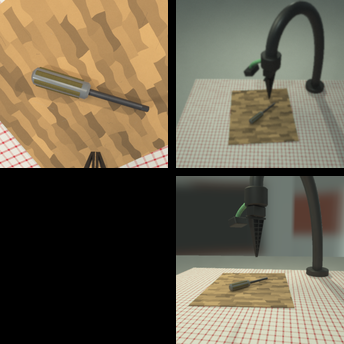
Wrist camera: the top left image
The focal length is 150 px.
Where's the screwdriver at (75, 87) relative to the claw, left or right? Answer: left
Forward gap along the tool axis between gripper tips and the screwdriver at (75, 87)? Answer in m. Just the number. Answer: 0.079
